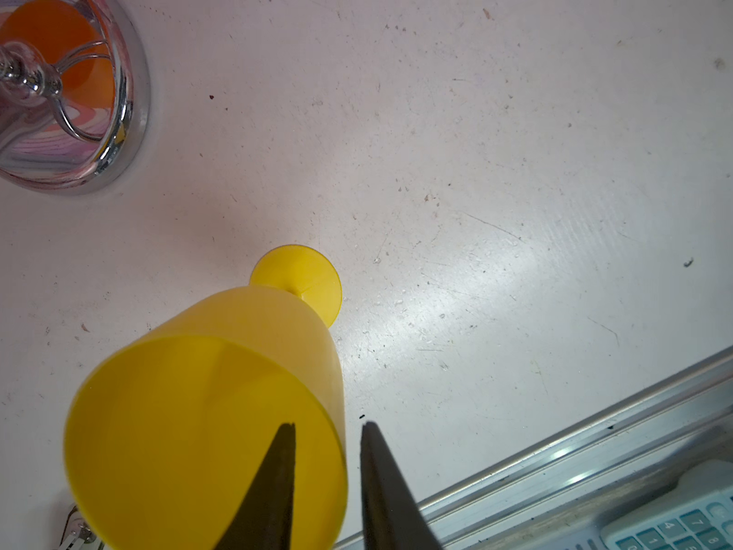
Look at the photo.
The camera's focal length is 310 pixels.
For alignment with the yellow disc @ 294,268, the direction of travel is left.
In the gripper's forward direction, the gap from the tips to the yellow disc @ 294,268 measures 6 in.
